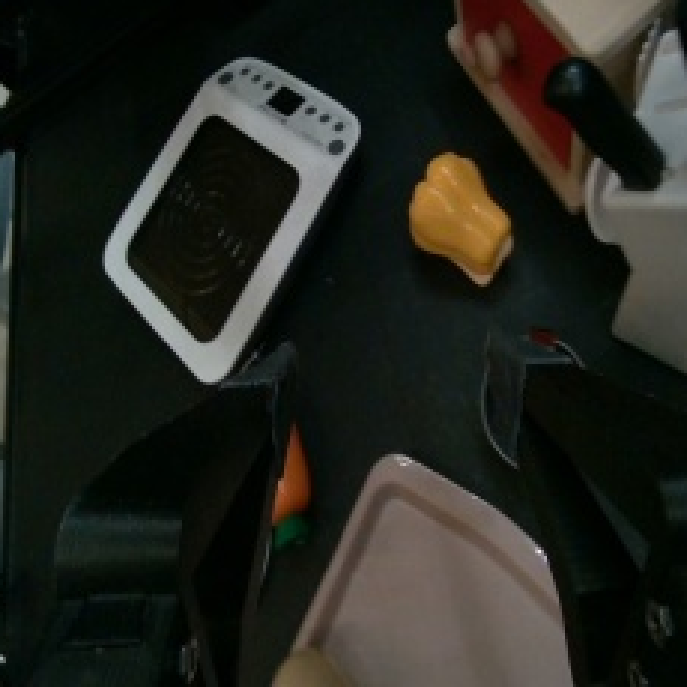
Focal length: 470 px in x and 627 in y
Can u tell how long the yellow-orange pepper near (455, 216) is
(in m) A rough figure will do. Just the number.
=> 0.07
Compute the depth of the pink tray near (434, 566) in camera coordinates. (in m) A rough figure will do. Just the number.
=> 0.27
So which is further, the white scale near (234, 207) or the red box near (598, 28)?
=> white scale
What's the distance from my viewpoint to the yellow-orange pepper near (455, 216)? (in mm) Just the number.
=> 280
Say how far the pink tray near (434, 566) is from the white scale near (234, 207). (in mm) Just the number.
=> 230
